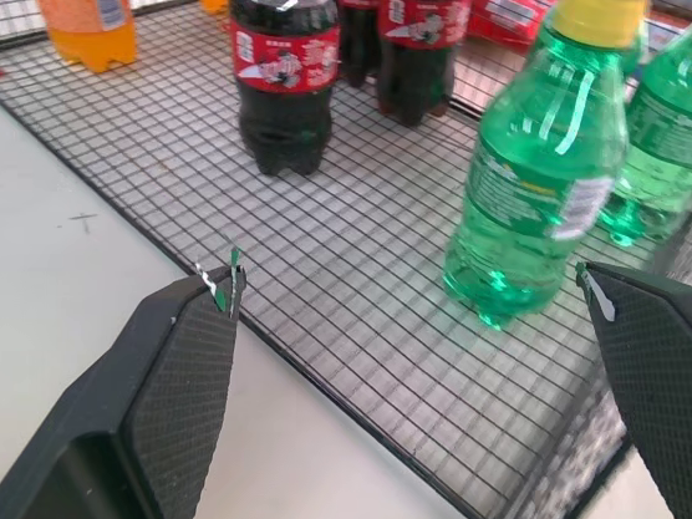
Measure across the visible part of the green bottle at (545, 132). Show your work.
Physical span ≈ 5.6 cm
Edge pixels: (483, 116), (622, 153)
Span in pixels = √((622 − 483)² + (153 − 116)²) = 144 px
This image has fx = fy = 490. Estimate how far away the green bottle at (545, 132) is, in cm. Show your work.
Depth = focal length × physical span ÷ span in pixels = 490 × 5.6 ÷ 144 = 19.1 cm
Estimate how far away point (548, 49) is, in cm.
17.9
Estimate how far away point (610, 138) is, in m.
0.185
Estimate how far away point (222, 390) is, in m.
0.089
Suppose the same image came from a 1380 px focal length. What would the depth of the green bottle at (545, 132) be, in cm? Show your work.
Depth = focal length × physical span ÷ span in pixels = 1380 × 5.6 ÷ 144 = 53.7 cm
